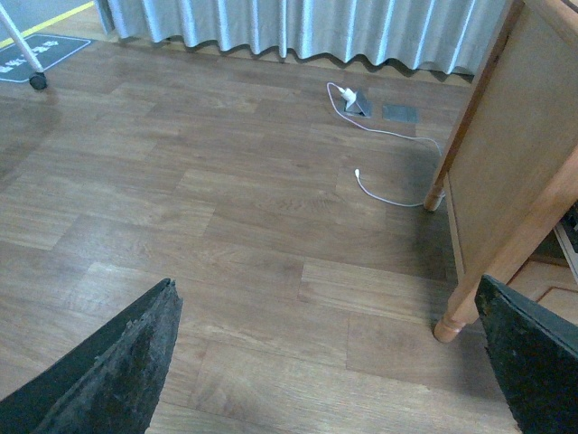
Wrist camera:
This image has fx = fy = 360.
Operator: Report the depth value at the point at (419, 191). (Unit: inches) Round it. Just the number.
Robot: 39
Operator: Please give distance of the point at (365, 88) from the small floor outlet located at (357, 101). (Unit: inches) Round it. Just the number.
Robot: 7
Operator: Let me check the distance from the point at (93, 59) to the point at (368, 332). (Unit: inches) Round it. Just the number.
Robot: 62
